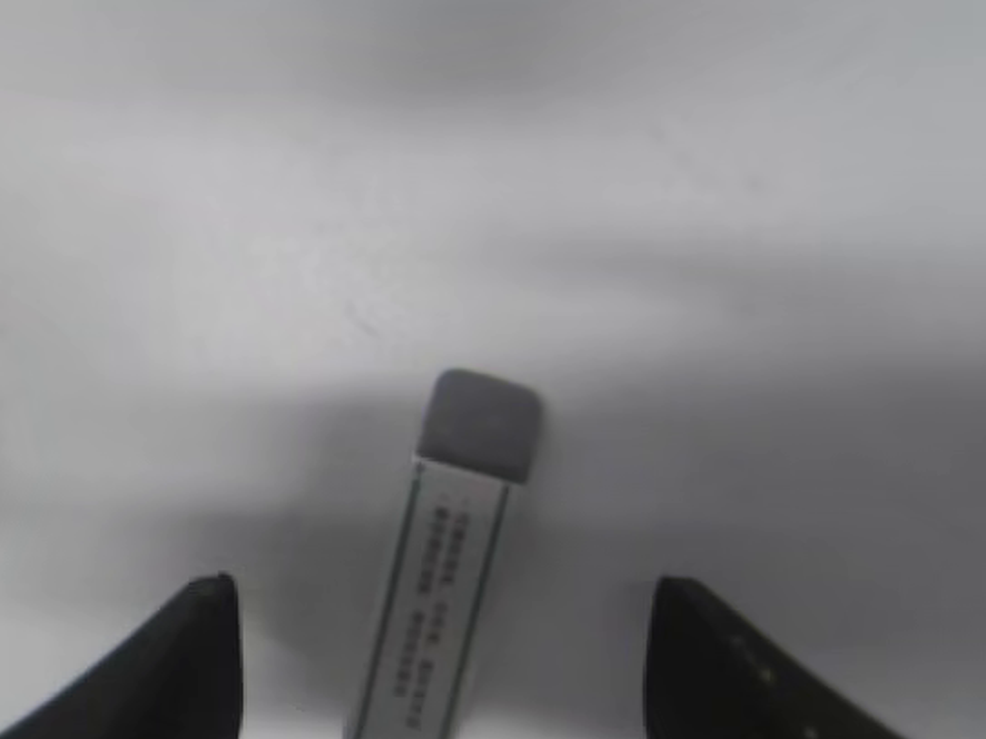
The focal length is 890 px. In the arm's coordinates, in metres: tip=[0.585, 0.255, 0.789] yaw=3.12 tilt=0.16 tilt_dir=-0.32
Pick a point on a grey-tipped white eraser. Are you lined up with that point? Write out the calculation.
Grey-tipped white eraser: at (440, 609)
Spot straight below the gripper: (445, 648)
Offset right in the image ≈ -0.001 m
Offset up in the image ≈ 0.006 m
Image right, in the arm's axes = (cos(yaw), sin(yaw)) = (cos(3.12), sin(3.12)) = (-1.000, 0.022)
Image up, in the arm's axes = (-sin(yaw), cos(yaw)) = (-0.022, -1.000)
Move = offset right × image right + offset up × image up = -0.001 × (-1.000, 0.022) + 0.006 × (-0.022, -1.000) = (0.001, -0.006) m
Goal = tip + move = (0.585, 0.255) + (0.001, -0.006) = (0.586, 0.249) m
Length of the move = √(0.001² + (-0.006)²) = 0.006 m
Lined up (within 0.02 m)? 0.006 < 0.02, so yes
